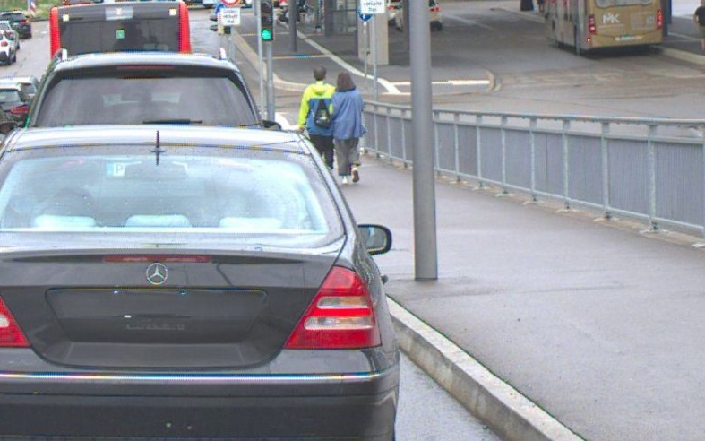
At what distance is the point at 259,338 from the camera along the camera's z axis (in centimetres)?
978

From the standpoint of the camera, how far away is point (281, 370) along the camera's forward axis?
9.90m

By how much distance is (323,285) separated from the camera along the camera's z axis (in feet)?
32.5

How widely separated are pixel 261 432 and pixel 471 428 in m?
4.37

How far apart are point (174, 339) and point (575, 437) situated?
2883 mm

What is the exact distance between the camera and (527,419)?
13.3m

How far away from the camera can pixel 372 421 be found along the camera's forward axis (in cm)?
1001

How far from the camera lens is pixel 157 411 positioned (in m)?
9.80

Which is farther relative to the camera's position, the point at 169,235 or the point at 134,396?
the point at 169,235

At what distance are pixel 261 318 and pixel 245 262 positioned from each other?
0.20m

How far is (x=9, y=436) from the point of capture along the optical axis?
9813 millimetres

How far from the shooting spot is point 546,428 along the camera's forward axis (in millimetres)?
12819

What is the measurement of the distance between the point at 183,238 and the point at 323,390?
675 millimetres

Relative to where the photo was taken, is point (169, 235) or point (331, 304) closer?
point (331, 304)

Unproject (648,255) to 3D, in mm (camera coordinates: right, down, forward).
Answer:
(2292, 268, 24046)

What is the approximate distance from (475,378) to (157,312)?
19.4 ft

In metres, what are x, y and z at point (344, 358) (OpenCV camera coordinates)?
(-0.03, 0.44, 9.96)

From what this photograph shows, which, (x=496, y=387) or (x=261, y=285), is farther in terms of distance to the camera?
(x=496, y=387)

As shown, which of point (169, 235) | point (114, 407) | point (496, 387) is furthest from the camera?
point (496, 387)

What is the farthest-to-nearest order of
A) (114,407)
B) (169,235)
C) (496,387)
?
1. (496,387)
2. (169,235)
3. (114,407)

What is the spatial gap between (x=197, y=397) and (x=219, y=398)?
7 centimetres

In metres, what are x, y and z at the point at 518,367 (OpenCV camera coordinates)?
(0.81, 0.72, 15.19)

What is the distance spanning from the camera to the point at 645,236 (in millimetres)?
26459
